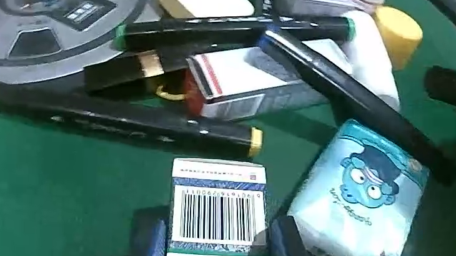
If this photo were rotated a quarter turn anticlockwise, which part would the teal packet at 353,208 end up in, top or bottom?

Top.

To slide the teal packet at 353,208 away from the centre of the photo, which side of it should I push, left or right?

Left.

